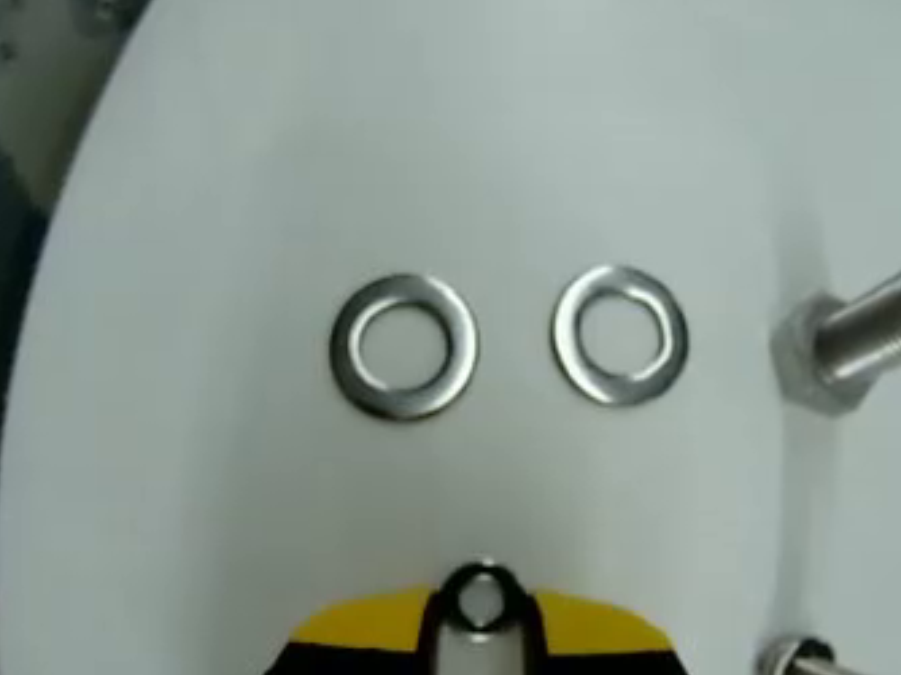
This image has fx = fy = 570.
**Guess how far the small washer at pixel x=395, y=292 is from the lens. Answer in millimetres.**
141 millimetres

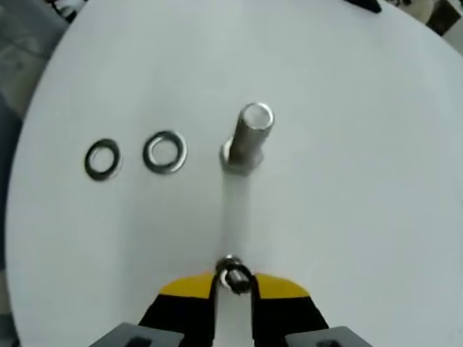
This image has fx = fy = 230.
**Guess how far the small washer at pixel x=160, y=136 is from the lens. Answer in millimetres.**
174 millimetres

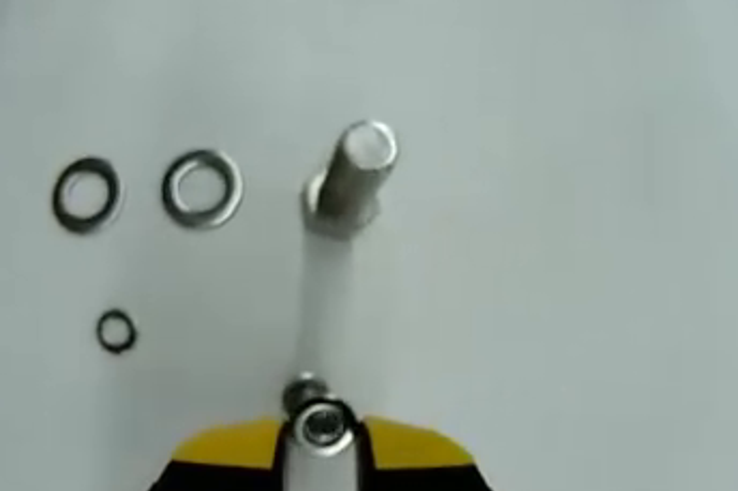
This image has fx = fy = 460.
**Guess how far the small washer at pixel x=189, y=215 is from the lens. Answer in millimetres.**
191 millimetres

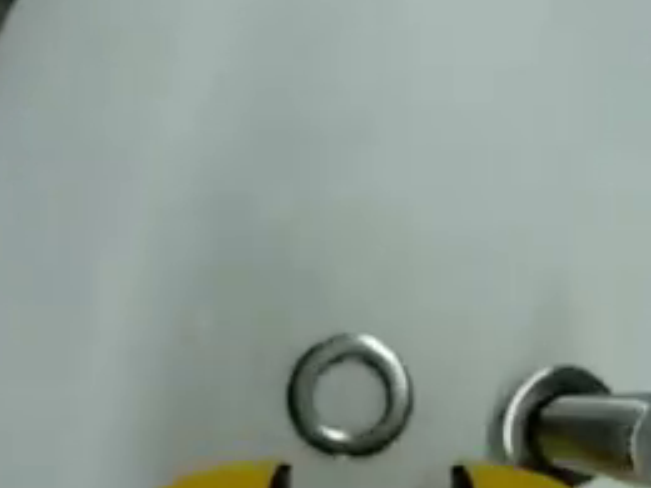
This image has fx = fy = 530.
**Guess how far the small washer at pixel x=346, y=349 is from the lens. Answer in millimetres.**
150 millimetres

